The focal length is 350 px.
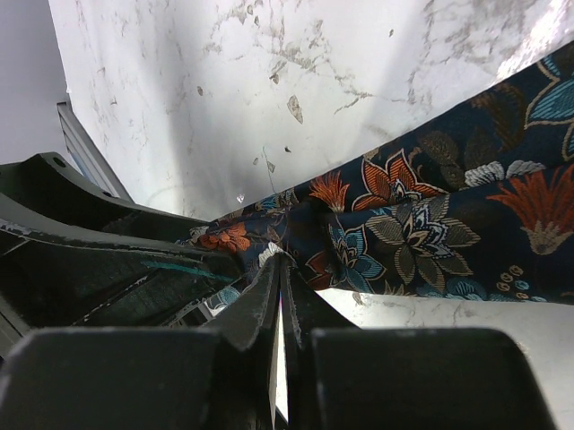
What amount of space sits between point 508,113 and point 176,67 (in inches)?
6.95

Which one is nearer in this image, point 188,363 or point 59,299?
point 188,363

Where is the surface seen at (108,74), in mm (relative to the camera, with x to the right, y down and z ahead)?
(-148, -118, 289)

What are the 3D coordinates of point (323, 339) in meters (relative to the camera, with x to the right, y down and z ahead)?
(0.004, 0.012, 0.033)

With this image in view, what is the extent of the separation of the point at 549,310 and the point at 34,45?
21.68 inches

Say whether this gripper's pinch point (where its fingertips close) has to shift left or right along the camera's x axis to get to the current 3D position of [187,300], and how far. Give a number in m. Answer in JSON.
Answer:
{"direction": "left", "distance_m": 0.043}

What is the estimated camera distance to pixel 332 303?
16.6 centimetres

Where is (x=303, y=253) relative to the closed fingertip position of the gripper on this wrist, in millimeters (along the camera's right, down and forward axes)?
(9, -7, -16)

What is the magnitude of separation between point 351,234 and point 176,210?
0.194 meters

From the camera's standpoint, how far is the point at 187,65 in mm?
189

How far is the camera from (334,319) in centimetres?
8.3

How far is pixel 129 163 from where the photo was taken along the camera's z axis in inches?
13.03

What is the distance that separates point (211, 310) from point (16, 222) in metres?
0.196

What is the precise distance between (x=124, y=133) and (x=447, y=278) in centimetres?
29.9

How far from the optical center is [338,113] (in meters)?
0.123

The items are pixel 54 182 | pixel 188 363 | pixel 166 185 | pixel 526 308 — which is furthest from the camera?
pixel 166 185

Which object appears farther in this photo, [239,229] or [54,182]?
[54,182]

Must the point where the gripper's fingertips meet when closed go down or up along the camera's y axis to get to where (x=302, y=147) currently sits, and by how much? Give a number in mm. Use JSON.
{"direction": "up", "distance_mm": 49}

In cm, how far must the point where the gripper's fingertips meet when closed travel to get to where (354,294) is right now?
3.5

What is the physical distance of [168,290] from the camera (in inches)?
6.23

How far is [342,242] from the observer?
0.126m

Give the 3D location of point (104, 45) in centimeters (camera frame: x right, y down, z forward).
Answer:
(-14.2, -13.4, 27.3)

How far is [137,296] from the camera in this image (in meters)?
0.155

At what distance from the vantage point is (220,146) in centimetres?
19.3

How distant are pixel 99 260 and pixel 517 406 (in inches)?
6.04

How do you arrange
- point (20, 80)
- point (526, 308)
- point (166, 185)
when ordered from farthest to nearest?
point (20, 80) > point (166, 185) > point (526, 308)

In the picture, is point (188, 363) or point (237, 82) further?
point (237, 82)
